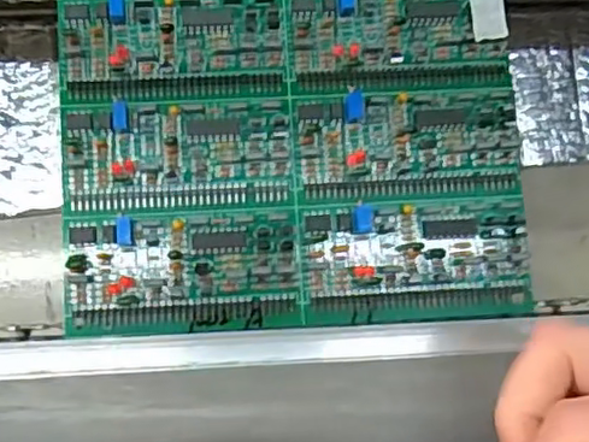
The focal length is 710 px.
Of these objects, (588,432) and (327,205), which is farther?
(327,205)

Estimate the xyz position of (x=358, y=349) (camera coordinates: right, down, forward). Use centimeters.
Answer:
(2.2, 4.4, 25.0)

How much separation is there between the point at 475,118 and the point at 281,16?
0.266ft

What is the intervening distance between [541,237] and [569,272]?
0.023m

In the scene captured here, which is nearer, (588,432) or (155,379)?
(588,432)

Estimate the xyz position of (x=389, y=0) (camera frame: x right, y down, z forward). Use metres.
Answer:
(0.035, -0.082, 0.266)

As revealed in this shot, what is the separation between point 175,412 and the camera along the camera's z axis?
23.6 centimetres

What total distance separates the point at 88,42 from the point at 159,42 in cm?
2.6

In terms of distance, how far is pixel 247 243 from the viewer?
0.831 feet

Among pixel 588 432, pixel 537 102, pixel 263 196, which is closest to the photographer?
pixel 588 432

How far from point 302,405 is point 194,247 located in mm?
65

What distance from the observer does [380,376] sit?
0.246 meters

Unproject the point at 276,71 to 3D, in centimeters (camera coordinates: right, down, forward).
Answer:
(-0.7, -5.5, 26.0)

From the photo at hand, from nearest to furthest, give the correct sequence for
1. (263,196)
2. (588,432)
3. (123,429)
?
1. (588,432)
2. (123,429)
3. (263,196)

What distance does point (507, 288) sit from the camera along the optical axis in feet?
0.871

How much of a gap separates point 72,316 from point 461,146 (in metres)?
0.153

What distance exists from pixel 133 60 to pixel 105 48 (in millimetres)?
11

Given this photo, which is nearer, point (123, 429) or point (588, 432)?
point (588, 432)

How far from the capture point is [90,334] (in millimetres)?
247

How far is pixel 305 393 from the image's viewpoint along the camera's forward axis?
0.244 metres

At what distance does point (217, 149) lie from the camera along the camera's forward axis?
0.256 metres

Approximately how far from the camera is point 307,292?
0.256 metres

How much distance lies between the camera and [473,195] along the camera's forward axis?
265 mm
